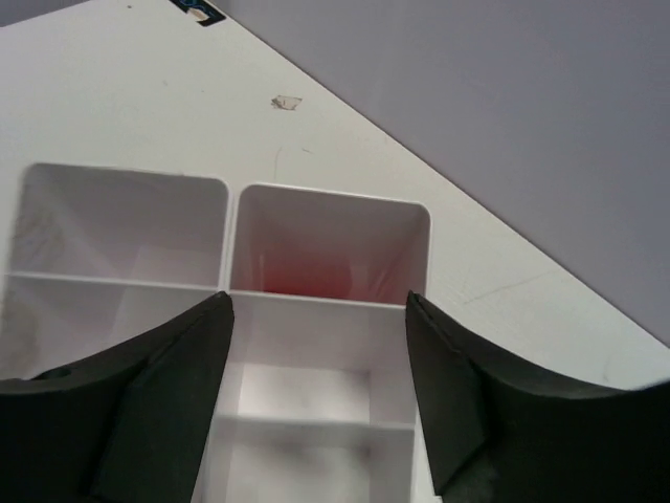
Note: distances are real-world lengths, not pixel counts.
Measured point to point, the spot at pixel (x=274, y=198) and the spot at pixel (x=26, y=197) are 112 mm apart.
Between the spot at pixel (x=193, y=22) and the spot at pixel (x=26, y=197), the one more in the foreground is the spot at pixel (x=26, y=197).
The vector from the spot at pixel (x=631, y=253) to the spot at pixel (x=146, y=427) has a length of 358 mm.
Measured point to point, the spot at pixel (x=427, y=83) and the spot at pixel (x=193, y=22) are 299 mm apart.
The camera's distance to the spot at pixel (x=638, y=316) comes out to 341 mm.
